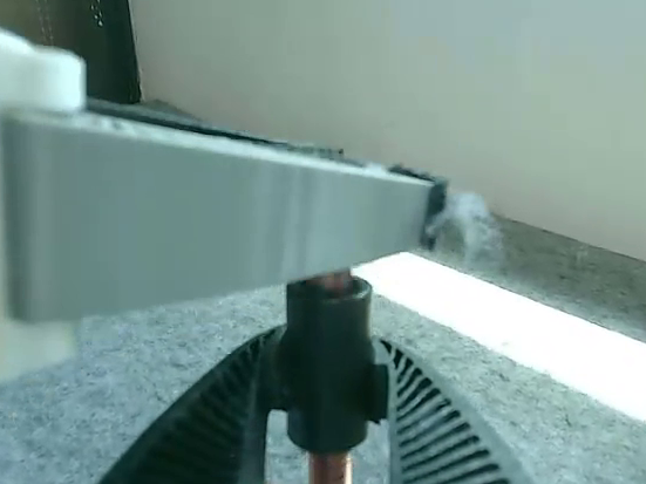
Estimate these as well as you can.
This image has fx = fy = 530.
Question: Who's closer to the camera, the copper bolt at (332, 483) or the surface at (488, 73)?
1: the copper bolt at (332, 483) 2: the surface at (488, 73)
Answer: 1

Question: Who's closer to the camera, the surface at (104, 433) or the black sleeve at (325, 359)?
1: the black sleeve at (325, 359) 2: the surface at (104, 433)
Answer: 1

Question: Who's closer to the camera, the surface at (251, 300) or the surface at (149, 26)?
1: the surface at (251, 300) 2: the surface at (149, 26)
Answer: 1

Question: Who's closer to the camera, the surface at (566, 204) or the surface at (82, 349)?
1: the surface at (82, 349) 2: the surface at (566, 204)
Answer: 1

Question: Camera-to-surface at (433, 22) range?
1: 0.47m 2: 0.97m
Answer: 1

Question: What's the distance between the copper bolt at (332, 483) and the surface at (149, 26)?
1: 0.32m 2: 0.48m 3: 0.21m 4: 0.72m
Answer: 4

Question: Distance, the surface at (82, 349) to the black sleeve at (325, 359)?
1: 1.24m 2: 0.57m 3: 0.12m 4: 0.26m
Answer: 4

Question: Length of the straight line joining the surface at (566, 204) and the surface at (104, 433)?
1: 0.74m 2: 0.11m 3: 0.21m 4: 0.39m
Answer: 4

